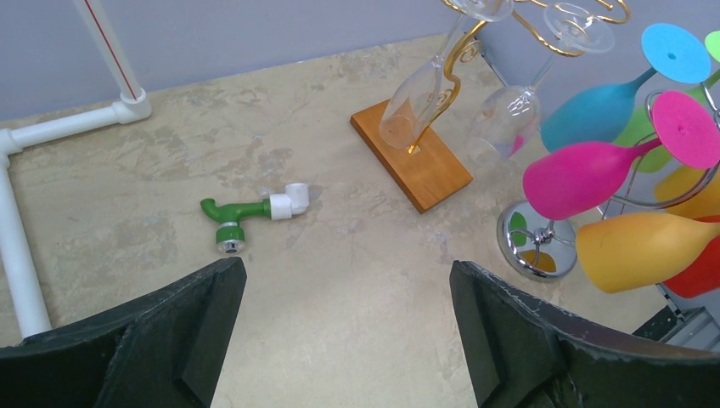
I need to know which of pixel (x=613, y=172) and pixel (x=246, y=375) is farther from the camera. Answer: Pixel (x=246, y=375).
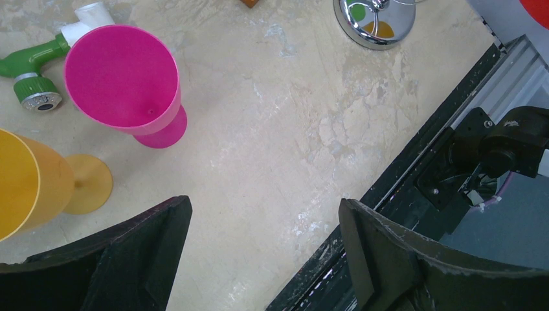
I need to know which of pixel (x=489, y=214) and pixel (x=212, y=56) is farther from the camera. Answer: Pixel (x=489, y=214).
